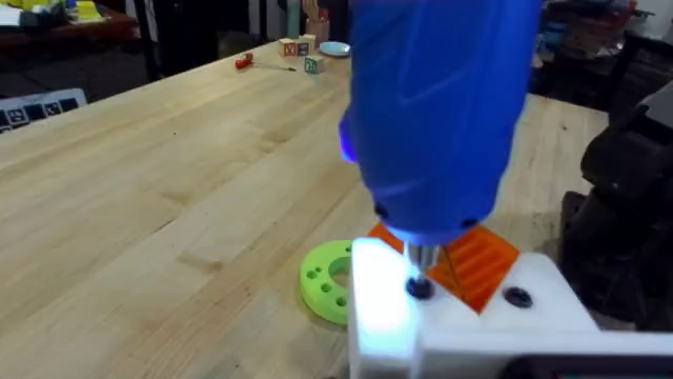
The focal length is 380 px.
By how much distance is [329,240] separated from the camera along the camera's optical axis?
0.414 meters

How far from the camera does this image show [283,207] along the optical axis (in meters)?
0.451

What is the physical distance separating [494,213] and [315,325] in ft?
0.930

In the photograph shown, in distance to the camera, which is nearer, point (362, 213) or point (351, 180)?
point (362, 213)

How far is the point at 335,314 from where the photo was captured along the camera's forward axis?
12.59 inches

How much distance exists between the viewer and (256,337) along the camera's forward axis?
314 millimetres

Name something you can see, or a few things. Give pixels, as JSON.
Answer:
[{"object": "white plastic block mount", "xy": [462, 326]}]

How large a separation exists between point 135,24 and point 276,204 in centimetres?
136.1

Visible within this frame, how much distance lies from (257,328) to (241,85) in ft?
1.739

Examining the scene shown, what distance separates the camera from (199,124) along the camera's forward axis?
59.3 cm

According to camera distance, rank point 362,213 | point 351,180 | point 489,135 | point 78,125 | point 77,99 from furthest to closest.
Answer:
point 77,99, point 78,125, point 351,180, point 362,213, point 489,135

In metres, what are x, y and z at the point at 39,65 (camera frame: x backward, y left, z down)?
(-2.937, 2.257, -0.978)

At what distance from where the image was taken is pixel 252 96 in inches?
27.51

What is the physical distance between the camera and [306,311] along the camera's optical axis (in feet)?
1.113

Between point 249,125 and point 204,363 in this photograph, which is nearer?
point 204,363

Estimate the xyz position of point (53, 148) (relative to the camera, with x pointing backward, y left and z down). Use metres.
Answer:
(-0.503, 0.369, -0.058)

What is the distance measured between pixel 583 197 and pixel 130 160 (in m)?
0.597

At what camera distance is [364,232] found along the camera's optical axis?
431 millimetres
